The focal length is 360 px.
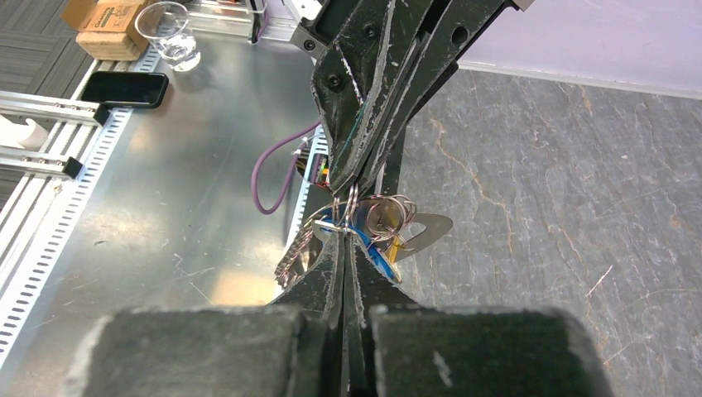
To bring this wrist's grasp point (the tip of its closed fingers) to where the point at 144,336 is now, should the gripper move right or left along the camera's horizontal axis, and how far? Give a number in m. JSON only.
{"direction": "left", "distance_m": 0.017}

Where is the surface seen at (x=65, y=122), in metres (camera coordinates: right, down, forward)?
(-0.507, -0.137, 0.631)

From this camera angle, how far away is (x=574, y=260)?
53.1 cm

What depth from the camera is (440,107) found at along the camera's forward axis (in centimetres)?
64.5

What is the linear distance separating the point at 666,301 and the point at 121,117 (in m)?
0.924

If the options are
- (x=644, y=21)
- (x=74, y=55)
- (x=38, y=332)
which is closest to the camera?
(x=38, y=332)

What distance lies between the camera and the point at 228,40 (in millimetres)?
711

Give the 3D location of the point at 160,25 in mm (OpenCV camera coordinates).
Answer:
(-365, -336, 681)

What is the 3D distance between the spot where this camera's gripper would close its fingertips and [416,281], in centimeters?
39.8

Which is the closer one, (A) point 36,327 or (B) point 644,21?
(A) point 36,327

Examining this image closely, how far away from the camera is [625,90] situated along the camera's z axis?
0.659 metres

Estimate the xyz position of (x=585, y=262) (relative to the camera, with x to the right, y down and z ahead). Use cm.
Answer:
(35.4, 9.5, 53.1)

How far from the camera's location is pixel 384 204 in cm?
16.1

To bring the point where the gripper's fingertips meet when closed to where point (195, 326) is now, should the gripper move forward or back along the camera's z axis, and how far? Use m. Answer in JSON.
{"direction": "back", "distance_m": 0.116}

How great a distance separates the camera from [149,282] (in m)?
0.519

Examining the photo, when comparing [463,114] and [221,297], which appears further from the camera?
[463,114]

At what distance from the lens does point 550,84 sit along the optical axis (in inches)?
26.23

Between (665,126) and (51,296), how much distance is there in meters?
1.033

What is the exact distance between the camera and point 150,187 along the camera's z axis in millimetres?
581

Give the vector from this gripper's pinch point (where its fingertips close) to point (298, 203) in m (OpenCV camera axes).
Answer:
(-0.079, -0.010, 0.419)

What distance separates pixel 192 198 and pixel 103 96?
0.278 m

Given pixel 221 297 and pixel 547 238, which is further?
pixel 547 238

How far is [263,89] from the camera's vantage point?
2.164 feet

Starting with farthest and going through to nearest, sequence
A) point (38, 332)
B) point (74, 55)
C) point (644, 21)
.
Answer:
point (74, 55) → point (644, 21) → point (38, 332)

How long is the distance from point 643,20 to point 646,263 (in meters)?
0.411

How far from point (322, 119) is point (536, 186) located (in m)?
0.524

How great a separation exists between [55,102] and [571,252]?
891mm
